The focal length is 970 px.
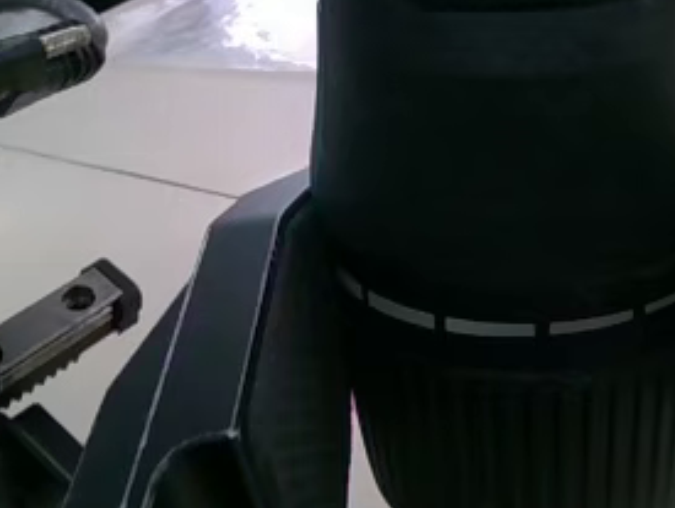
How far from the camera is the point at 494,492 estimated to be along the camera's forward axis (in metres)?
0.09

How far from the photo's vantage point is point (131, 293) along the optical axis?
0.615 ft

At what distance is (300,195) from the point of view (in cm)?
8.8

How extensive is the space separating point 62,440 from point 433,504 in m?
0.09

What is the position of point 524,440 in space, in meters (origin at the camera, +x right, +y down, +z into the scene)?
(0.016, 0.016, 0.084)

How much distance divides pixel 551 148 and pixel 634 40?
0.01 meters

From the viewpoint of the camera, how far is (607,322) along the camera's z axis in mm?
77

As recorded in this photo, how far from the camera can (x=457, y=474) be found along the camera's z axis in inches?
3.56

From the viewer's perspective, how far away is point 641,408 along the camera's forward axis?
0.08 meters

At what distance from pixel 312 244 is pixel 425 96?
1.9cm

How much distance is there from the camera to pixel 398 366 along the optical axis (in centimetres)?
8.6

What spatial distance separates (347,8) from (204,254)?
0.02 m

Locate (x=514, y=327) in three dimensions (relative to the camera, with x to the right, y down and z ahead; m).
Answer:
(0.014, 0.006, 0.078)

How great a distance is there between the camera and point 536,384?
0.08 meters

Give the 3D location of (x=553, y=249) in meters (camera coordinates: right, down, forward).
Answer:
(0.017, 0.000, 0.074)

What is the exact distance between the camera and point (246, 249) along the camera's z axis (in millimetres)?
80
